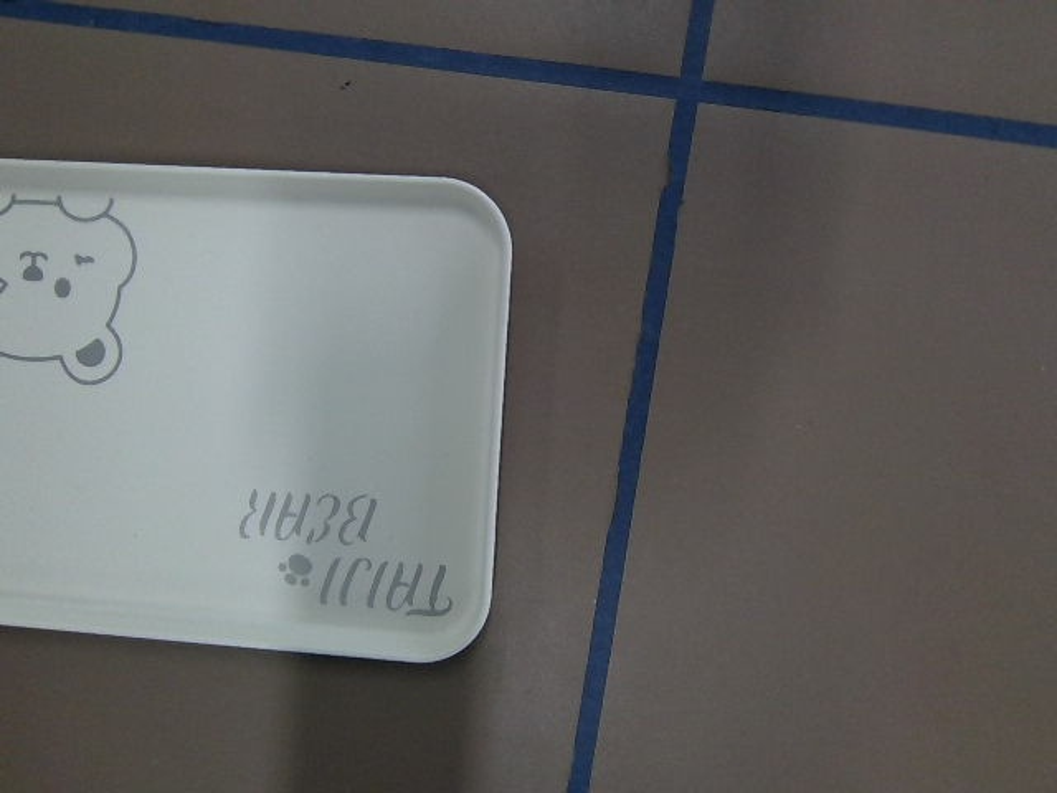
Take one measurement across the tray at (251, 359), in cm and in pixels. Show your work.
True size ≈ 22.4 cm
Opposite edges: (236, 645), (257, 170)
Size in pixels = √((257 − 236)² + (645 − 170)²) = 475 px
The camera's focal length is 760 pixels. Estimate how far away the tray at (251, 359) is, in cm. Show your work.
Distance from the camera = focal length × true size / size in pixels = 760 × 22.4 / 475 = 35.8 cm
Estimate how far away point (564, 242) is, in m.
0.355
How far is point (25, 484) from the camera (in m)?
0.371
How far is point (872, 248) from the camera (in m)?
0.347
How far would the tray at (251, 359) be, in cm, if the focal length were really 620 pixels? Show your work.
Distance from the camera = focal length × true size / size in pixels = 620 × 22.4 / 475 = 29.2 cm
